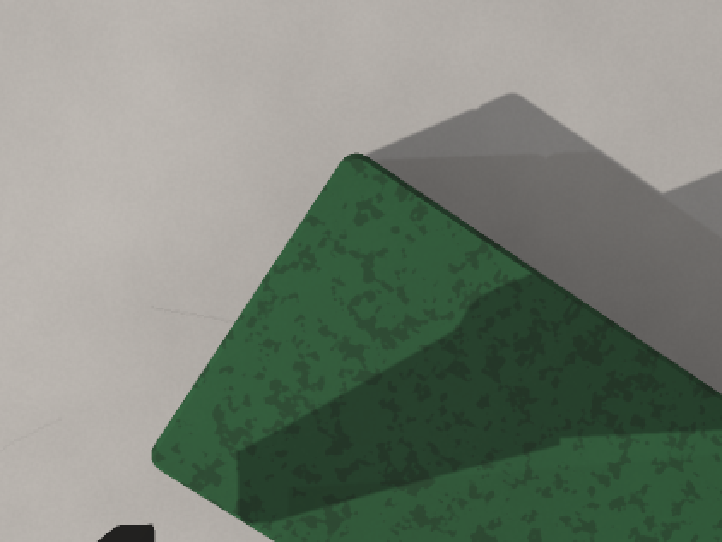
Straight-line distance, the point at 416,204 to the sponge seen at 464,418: 0.04 m.
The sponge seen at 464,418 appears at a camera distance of 0.14 m.
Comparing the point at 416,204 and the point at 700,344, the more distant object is the point at 700,344.
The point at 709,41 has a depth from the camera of 0.17 m.
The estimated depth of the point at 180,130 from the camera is 0.17 m.
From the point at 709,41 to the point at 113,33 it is 0.12 m.
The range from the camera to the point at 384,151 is 0.17 m.
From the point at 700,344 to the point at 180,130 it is 0.12 m.
